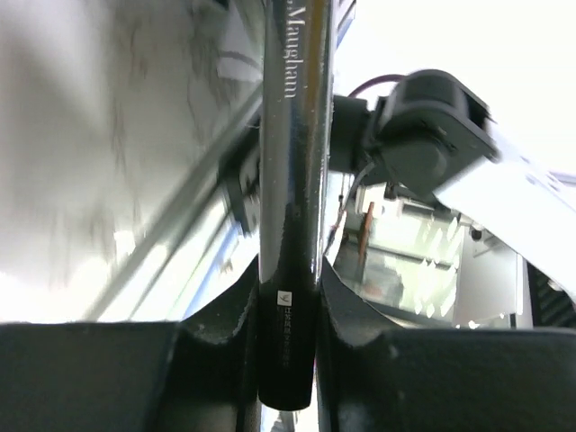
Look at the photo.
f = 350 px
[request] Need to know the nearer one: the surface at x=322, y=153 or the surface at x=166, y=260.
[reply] surface at x=322, y=153
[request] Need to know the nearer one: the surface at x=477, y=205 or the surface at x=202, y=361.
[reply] surface at x=202, y=361
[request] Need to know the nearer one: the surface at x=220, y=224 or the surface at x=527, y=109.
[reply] surface at x=220, y=224
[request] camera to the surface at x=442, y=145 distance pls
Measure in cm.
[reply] 23.4
